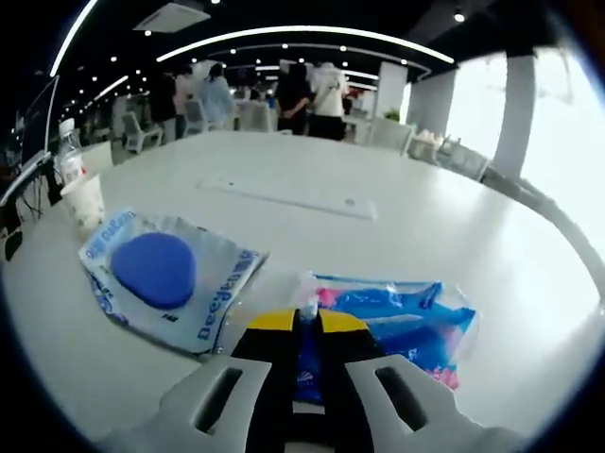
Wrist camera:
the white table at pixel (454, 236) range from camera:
25.5 cm
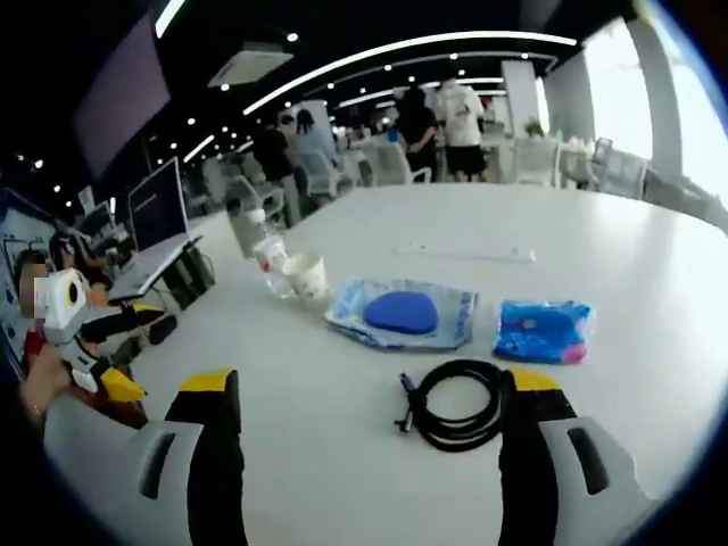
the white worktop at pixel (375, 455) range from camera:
17.9 cm
